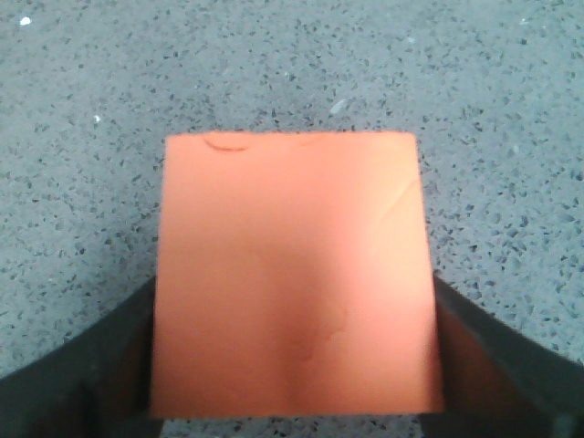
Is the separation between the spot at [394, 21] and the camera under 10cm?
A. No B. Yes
A. No

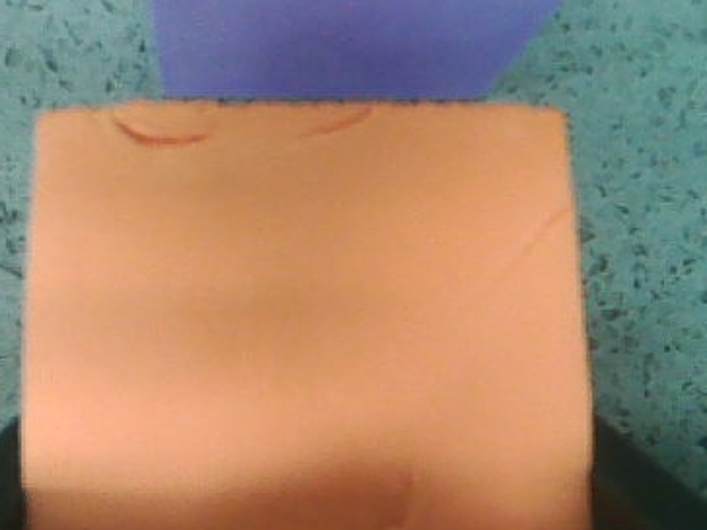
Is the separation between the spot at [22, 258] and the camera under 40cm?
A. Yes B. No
A. Yes

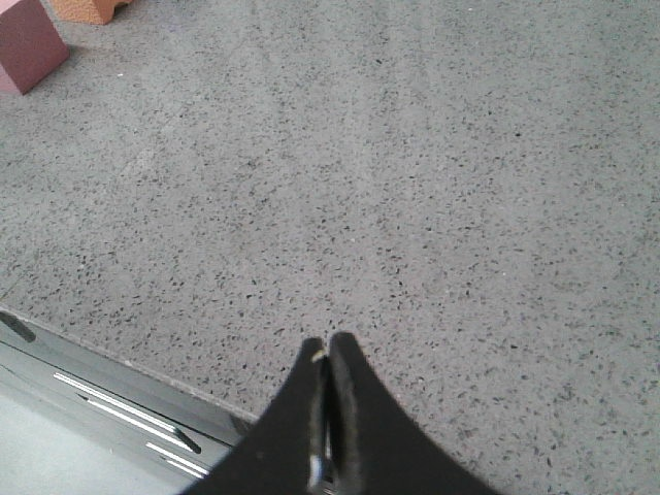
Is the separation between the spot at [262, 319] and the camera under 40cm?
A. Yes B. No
A. Yes

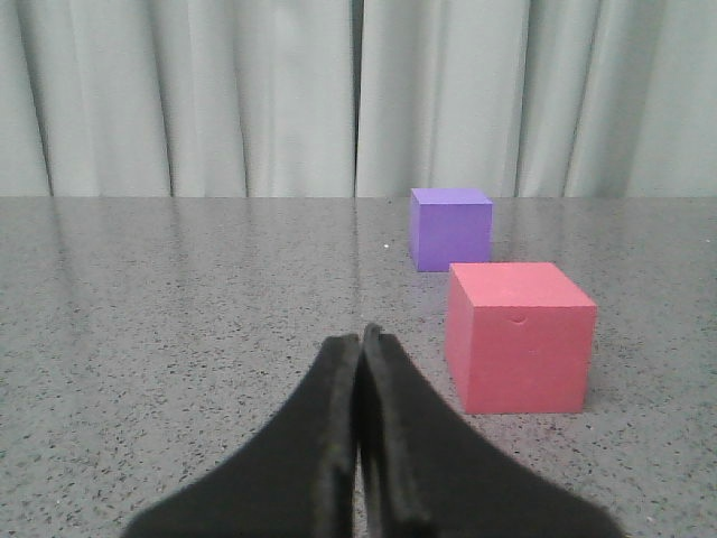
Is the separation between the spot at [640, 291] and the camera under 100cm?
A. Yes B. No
A. Yes

